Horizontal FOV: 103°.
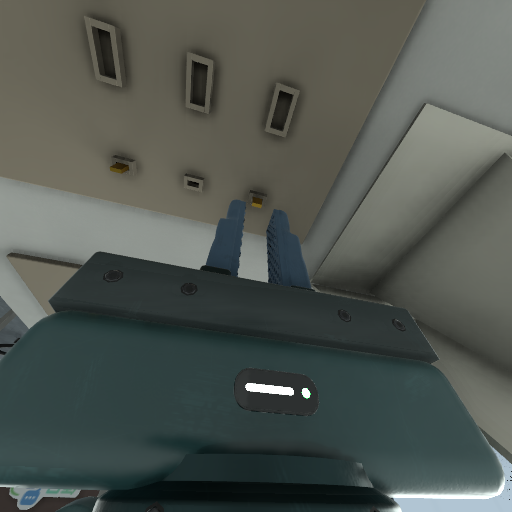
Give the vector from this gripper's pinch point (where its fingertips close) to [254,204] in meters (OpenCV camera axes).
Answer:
(-0.002, -0.014, 0.018)

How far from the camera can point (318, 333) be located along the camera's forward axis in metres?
0.06

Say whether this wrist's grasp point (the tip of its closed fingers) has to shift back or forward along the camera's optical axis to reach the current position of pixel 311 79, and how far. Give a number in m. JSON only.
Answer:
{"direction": "back", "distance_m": 0.021}

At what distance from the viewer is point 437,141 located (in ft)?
0.51

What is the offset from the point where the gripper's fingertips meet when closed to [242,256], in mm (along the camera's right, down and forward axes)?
(-16, 30, 86)

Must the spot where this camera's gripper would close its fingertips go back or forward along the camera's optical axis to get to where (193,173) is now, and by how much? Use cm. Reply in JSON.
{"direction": "forward", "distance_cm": 1.8}

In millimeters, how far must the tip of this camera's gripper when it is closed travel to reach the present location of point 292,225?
61

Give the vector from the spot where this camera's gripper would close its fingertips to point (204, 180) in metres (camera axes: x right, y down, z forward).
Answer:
(-0.044, -0.035, 0.022)

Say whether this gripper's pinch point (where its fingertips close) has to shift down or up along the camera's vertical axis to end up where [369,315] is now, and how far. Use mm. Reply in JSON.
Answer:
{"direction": "down", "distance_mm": 50}

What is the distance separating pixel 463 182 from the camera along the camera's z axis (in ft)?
0.57

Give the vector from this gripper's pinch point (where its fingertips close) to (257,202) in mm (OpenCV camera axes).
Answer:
(1, -16, 20)

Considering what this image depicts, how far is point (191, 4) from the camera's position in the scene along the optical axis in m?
0.11

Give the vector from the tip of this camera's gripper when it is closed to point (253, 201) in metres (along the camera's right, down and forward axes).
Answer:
(-0.003, -0.017, 0.019)

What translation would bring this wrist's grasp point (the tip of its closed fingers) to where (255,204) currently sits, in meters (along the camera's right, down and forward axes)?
(-0.001, -0.014, 0.018)

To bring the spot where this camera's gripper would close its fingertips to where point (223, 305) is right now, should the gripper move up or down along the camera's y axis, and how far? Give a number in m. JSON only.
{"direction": "down", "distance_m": 0.043}

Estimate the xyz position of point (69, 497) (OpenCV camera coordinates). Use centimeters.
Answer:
(-124.8, 161.6, 135.3)

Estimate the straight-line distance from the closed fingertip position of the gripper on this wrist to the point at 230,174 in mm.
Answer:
48
